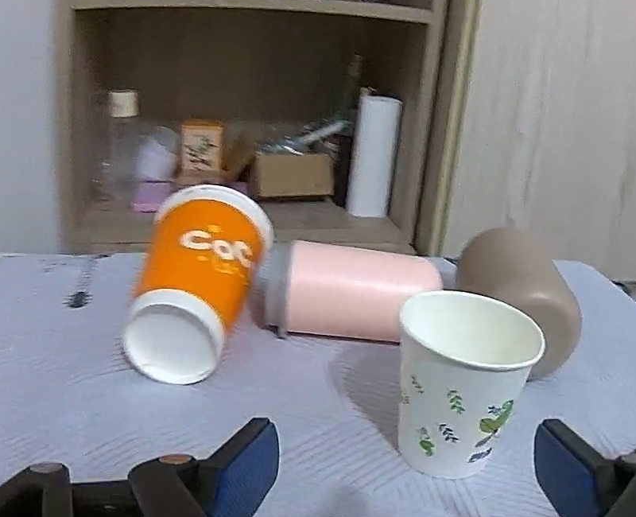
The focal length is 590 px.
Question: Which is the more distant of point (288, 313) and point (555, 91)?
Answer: point (555, 91)

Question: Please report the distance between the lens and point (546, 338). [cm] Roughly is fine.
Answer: 35 centimeters

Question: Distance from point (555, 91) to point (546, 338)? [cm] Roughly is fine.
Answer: 49 centimeters

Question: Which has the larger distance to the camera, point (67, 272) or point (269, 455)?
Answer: point (67, 272)

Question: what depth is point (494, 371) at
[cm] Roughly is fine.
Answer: 25 centimeters

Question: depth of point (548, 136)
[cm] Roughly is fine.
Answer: 74 centimeters

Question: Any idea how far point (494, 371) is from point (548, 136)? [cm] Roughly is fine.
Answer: 59 centimeters

